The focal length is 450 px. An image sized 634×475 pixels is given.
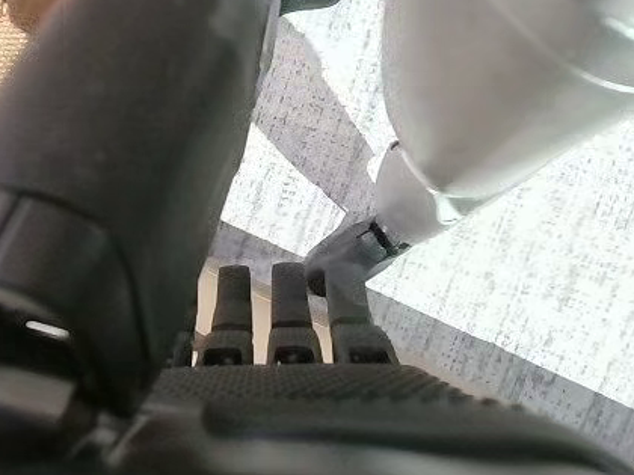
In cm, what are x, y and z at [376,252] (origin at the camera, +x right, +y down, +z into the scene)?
(7.1, 1.9, 58.6)

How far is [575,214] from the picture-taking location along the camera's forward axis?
2.033 feet

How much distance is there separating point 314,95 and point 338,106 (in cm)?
3.5

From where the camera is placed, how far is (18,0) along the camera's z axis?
58.0cm

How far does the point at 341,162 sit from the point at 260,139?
11.5 centimetres

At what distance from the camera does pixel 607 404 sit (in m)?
0.617

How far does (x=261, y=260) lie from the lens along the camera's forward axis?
24.95 inches

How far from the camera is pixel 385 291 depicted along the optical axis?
622mm

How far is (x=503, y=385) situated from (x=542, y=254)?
168 mm

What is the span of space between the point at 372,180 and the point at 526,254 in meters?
0.202

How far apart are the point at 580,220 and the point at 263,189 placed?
0.382 meters

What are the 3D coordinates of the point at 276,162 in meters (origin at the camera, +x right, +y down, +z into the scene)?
(-0.055, -0.105, 0.633)

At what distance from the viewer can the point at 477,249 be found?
0.621m

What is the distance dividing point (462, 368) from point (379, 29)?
0.445m

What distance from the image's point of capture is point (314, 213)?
63.1 centimetres

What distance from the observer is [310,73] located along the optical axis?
63.0 centimetres

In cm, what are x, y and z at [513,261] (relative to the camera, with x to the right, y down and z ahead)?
(23.4, 3.0, 62.0)

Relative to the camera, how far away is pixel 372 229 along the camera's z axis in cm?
58.7
